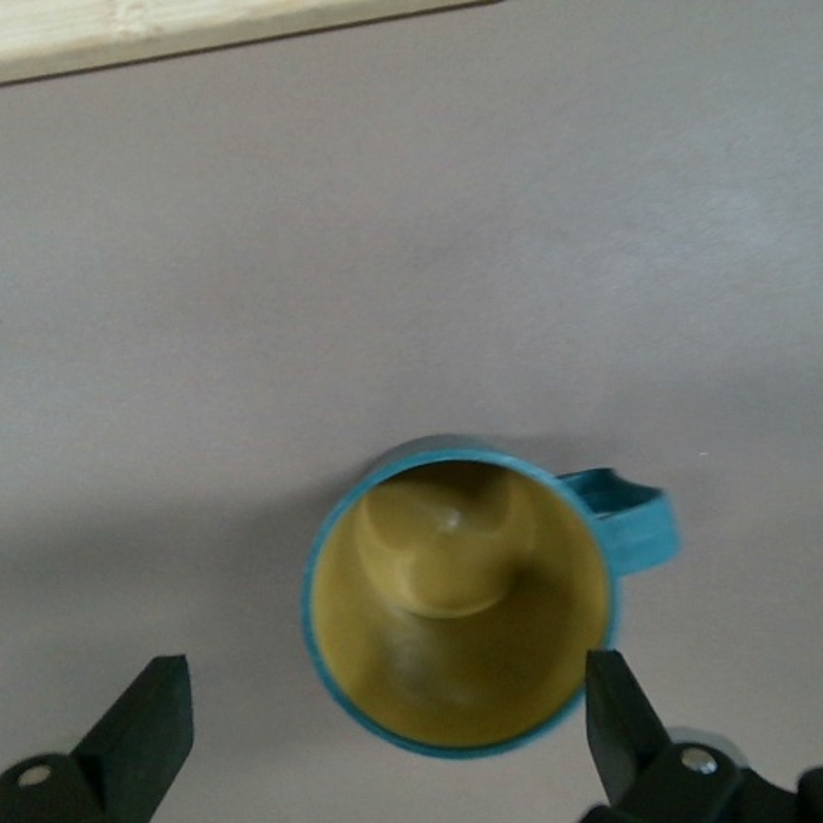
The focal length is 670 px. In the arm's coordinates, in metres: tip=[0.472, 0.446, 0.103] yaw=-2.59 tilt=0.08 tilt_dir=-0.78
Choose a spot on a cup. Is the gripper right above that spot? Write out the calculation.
Cup: at (466, 568)
Going straight down, the gripper lands at: (407, 568)
Error right in the image ~ 0.023 m
Error up in the image ~ -0.001 m
Image right, in the arm's axes = (cos(yaw), sin(yaw)) = (cos(-2.59), sin(-2.59)) = (-0.852, -0.524)
Image up, in the arm's axes = (-sin(yaw), cos(yaw)) = (0.524, -0.852)
Move = error right * image right + error up * image up = 0.023 * (-0.852, -0.524) + (-0.001) * (0.524, -0.852) = (-0.020, -0.011) m
Goal = tip + move = (0.472, 0.446) + (-0.020, -0.011) = (0.452, 0.435) m
Distance to move = sqrt((-0.020)**2 + (-0.011)**2) = 0.023 m
Lined up (within 0.02 m)? 0.023 >= 0.02, so no
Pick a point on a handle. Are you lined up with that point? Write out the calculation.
Handle: at (634, 520)
Going straight down, the gripper lands at: (407, 568)
Error right in the image ~ 0.067 m
Error up in the image ~ 0.030 m
Image right, in the arm's axes = (cos(yaw), sin(yaw)) = (cos(-2.59), sin(-2.59)) = (-0.852, -0.524)
Image up, in the arm's axes = (-sin(yaw), cos(yaw)) = (0.524, -0.852)
Move = error right * image right + error up * image up = 0.067 * (-0.852, -0.524) + 0.030 * (0.524, -0.852) = (-0.041, -0.061) m
Goal = tip + move = (0.472, 0.446) + (-0.041, -0.061) = (0.431, 0.385) m
Distance to move = sqrt((-0.041)**2 + (-0.061)**2) = 0.073 m
Lined up (within 0.02 m)? 0.073 >= 0.02, so no
